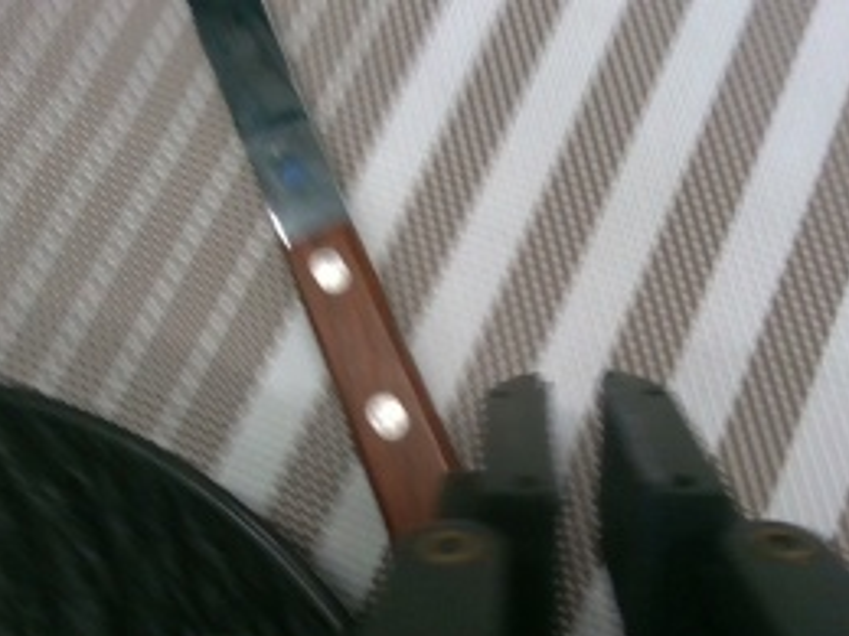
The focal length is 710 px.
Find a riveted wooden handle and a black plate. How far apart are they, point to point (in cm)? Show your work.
Riveted wooden handle: pixel (393, 419), depth ≈ 11.5 cm
Black plate: pixel (31, 552), depth ≈ 10.8 cm
Difference in the image plane ≈ 5.8 cm
Depth difference = 11.5 − 10.8 = 0.7 cm
Total distance = √(difference in the image plane² + depth difference²) = √(5.8² + 0.7²) = 5.8 cm
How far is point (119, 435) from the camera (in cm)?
10.4
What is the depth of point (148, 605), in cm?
10.5
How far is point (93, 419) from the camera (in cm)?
10.5
